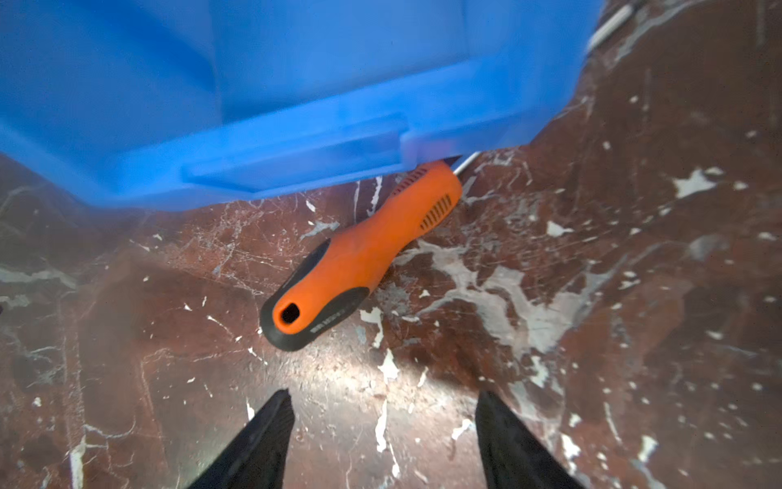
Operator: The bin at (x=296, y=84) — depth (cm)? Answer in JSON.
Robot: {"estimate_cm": 13.5}
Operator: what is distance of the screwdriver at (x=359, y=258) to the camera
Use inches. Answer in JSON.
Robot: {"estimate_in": 4.3}
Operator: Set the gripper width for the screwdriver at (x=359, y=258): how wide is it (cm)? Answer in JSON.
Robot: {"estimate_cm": 2.5}
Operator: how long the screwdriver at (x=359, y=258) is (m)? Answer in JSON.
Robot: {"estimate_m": 0.099}
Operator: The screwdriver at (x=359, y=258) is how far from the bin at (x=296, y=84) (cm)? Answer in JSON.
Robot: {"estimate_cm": 9.0}
